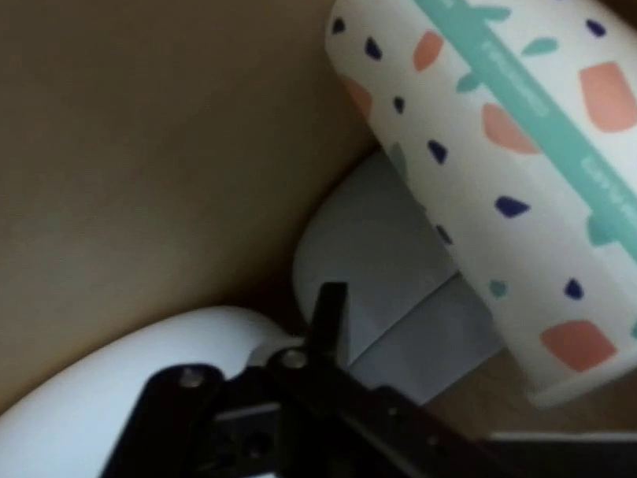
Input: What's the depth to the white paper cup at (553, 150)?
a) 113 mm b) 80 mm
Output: a
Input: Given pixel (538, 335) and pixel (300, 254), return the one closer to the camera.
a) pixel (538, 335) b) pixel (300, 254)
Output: a
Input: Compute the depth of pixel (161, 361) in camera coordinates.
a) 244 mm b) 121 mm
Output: a
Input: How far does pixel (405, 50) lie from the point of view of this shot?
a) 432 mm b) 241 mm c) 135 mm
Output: c
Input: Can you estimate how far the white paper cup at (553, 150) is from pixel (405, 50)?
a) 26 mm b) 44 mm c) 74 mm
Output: b
